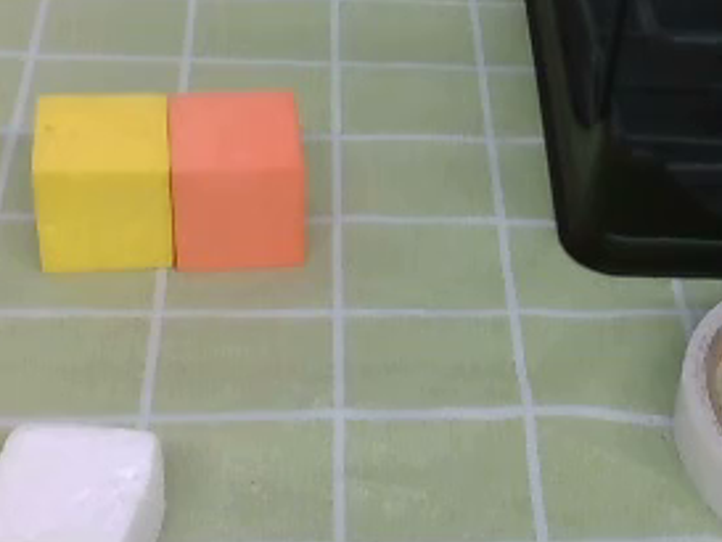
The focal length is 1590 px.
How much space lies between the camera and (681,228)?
46.5 centimetres

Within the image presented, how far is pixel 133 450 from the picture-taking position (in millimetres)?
378

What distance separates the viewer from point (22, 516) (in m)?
0.365

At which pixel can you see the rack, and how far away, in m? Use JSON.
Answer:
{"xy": [718, 165], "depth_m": 0.457}

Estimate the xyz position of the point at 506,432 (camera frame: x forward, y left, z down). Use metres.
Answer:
(0.422, -0.038, 0.043)

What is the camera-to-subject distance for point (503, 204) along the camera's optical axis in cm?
49.8

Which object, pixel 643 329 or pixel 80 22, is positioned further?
pixel 80 22

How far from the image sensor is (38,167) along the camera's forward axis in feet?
1.460

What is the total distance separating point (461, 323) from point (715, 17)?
183 millimetres

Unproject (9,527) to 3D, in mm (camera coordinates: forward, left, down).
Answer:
(363, 77, 57)

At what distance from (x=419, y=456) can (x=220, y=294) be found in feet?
0.273

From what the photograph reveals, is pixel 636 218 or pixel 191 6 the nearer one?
pixel 636 218

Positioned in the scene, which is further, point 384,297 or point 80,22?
point 80,22

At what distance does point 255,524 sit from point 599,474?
0.089 metres

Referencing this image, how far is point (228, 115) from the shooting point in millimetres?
464

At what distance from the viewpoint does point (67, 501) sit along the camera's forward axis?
0.368 m

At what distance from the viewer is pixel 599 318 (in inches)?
18.02

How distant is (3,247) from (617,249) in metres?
0.179
